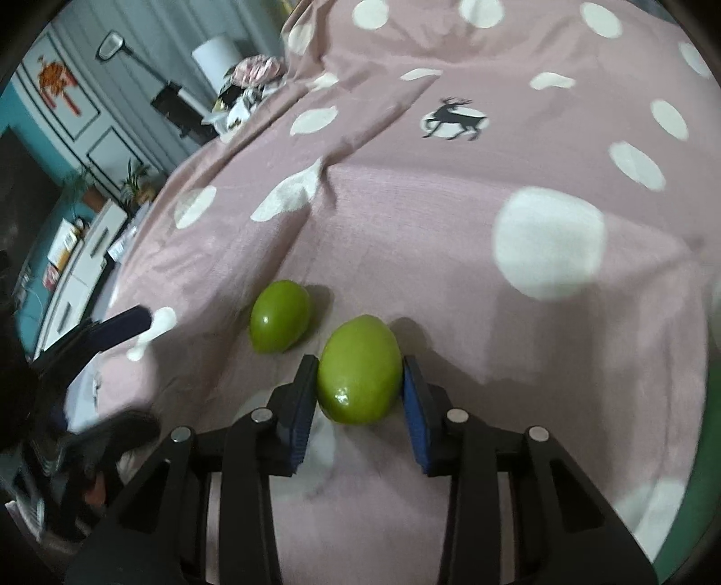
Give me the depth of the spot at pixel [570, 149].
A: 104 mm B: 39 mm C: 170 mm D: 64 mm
C
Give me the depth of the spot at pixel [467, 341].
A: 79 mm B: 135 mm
B
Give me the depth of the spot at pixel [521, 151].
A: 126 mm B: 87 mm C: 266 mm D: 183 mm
D
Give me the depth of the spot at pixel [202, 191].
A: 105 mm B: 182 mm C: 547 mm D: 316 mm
D
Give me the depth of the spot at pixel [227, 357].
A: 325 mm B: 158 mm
B
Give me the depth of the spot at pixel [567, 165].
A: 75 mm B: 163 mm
B
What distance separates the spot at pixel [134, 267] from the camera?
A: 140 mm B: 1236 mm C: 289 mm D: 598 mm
C
